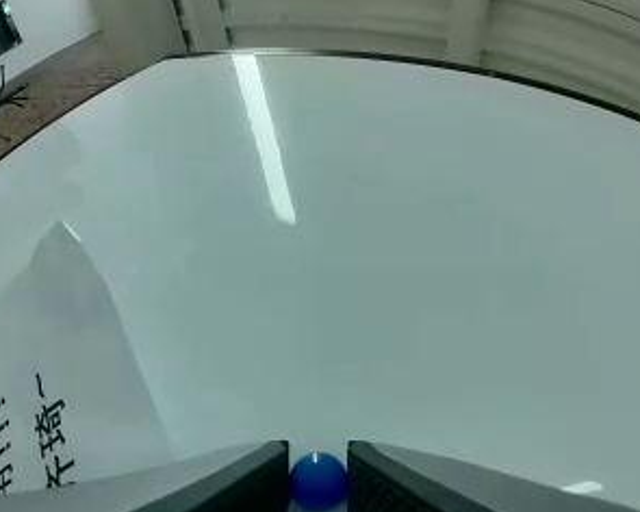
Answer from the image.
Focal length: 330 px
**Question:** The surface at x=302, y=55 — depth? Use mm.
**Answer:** ~423 mm

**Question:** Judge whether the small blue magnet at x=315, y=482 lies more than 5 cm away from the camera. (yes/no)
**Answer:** yes

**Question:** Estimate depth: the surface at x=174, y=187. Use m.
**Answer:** ~0.222 m

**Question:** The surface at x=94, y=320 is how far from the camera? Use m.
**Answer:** ~0.151 m

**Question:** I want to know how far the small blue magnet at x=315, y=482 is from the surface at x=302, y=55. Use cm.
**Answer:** ~48.4 cm

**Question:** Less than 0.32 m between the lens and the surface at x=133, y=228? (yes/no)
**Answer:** yes

